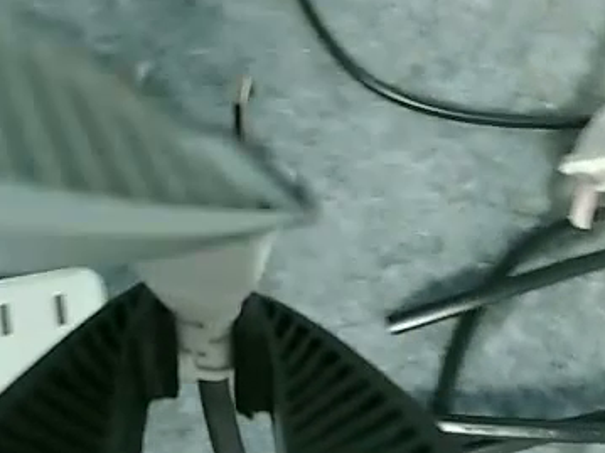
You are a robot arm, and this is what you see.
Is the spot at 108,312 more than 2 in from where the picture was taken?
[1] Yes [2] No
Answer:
[1]
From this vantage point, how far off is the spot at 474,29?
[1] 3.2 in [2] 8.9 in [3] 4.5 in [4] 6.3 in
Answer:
[2]
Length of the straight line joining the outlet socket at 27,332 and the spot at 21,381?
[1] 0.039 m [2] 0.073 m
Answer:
[2]
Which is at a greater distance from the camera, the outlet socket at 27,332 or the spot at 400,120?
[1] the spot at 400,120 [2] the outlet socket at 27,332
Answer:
[1]
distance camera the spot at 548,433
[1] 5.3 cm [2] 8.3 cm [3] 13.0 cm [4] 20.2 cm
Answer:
[4]
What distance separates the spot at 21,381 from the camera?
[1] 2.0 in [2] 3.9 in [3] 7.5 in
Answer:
[2]
